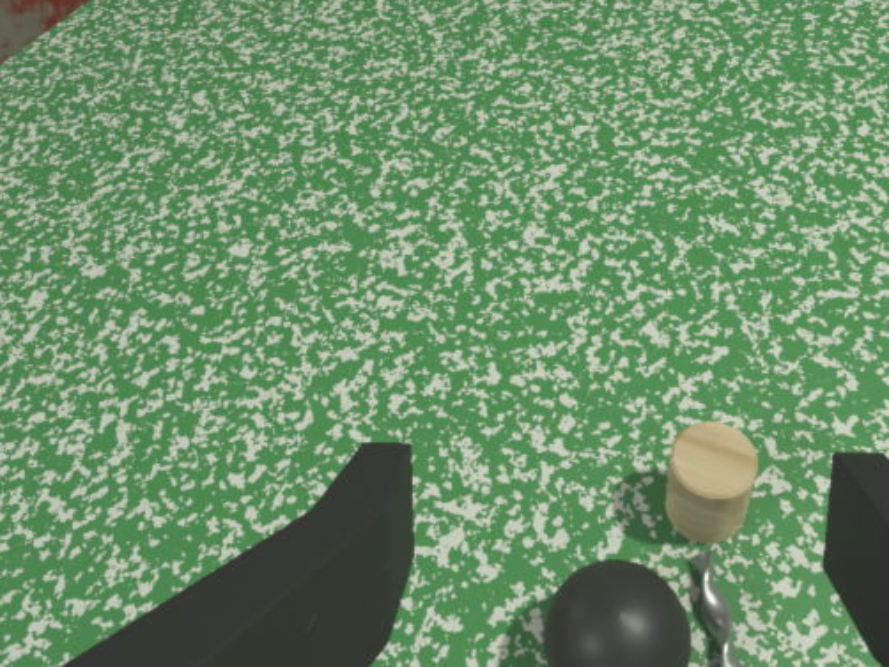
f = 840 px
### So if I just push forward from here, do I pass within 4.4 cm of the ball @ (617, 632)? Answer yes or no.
no

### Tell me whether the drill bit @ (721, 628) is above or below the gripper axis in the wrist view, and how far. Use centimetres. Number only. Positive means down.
+9.2

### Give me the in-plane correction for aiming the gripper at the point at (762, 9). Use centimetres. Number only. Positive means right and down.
(+10.0, -9.9)

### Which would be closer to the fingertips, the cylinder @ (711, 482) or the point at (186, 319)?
cylinder @ (711, 482)

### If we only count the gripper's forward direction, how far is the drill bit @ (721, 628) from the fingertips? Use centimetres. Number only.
10.3

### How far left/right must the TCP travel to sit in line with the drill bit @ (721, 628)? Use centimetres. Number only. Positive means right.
+3.9

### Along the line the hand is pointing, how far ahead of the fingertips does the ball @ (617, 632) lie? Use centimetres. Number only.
7.5

